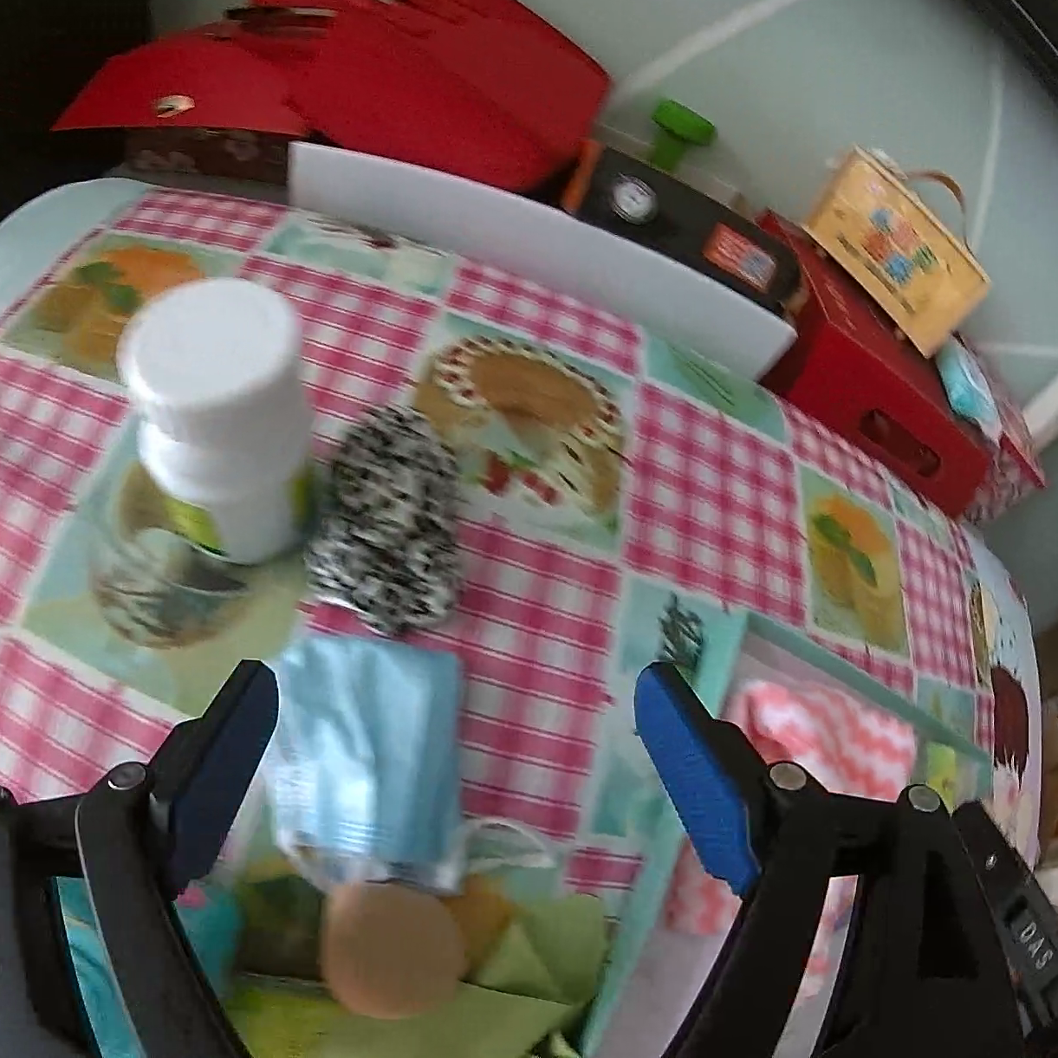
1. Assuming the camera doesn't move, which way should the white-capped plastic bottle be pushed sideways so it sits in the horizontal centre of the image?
right
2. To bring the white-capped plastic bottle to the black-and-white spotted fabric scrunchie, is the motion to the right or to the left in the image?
right
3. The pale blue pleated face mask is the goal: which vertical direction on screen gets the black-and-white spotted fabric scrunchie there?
down
